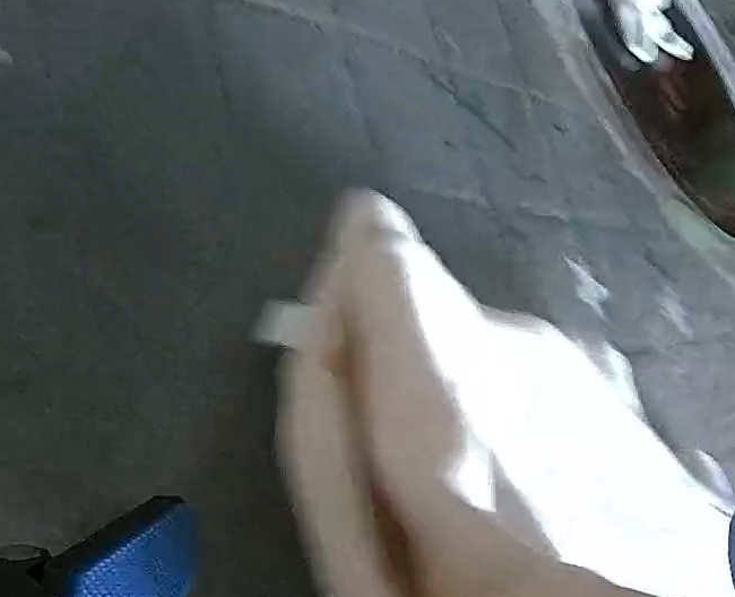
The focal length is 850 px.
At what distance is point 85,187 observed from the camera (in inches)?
6.95

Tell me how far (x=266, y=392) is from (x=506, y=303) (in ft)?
0.345

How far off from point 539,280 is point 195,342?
5.68 inches

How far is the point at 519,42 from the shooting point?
34.8 centimetres

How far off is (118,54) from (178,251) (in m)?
0.053

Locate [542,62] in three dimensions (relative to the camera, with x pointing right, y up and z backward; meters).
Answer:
(0.075, 0.104, -0.355)

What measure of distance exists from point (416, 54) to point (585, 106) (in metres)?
0.117

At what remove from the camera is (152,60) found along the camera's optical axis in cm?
20.3

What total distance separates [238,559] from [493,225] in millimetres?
152

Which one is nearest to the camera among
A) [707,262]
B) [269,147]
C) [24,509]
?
[24,509]

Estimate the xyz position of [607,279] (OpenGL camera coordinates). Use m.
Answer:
(0.094, 0.007, -0.322)

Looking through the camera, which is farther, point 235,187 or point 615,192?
point 615,192

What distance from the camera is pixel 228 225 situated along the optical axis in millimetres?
201

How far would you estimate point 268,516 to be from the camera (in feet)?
0.587

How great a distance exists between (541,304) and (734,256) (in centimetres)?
22.3

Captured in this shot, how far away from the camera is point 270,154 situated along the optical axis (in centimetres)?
21.9

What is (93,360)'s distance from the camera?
0.164 metres

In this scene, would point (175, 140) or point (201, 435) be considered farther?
point (175, 140)

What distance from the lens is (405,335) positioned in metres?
0.192

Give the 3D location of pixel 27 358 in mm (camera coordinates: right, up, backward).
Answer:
(-66, -11, -154)

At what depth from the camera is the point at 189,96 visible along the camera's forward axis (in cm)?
20.7

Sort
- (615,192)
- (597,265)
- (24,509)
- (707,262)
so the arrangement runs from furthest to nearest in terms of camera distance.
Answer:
(707,262) > (615,192) > (597,265) > (24,509)

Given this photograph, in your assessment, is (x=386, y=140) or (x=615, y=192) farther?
(x=615, y=192)
